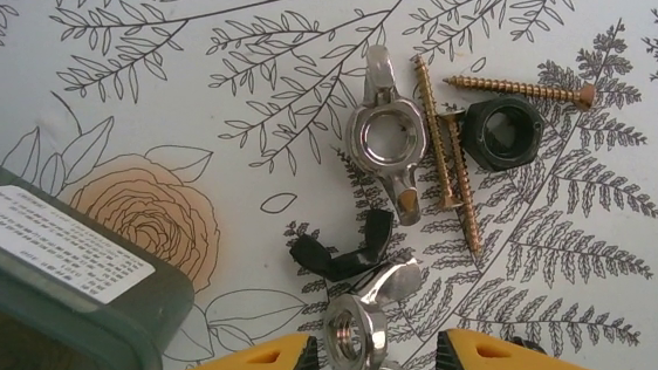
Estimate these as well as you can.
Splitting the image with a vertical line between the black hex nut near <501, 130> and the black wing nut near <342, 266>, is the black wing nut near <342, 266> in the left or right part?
left
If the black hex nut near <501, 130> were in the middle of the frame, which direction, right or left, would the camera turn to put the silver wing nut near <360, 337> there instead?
left
